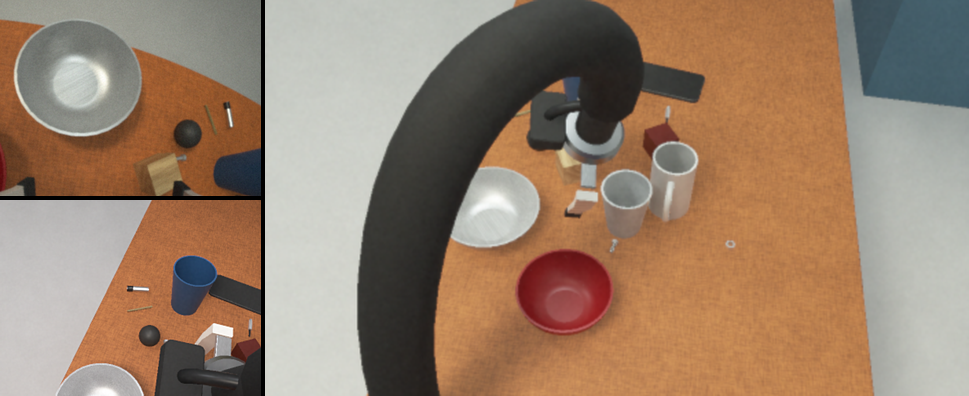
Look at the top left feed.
> Work out how far the ball located at (188, 134) is from the bowl located at (77, 77). Tell me briefly.
Approximately 0.170 m.
> If I'm looking through this camera, how far away is the cube located at (157, 173)? Tell me briefly.
Estimated at 0.207 m.
> what is distance of the spot at (13, 169) to the camera
Tell me briefly.
Depth: 0.179 m.
> Give the depth of the ball located at (188, 134) relative to the camera. Tell me briefly.
About 0.246 m from the camera.
> Tell me how much more distant the spot at (128, 130) is than the spot at (46, 147). Tell me briefly.
Roughly 0.050 m.
> What's the depth to the bowl located at (77, 77)? Tell me briefly.
0.243 m, roughly.
> Say which is nearer to the lens: the spot at (66, 169) or the spot at (162, 30). Tell me briefly.
the spot at (66, 169)
> How far is the spot at (177, 12) from me, looking through this camera? Tell me briefly.
Depth: 1.484 m.
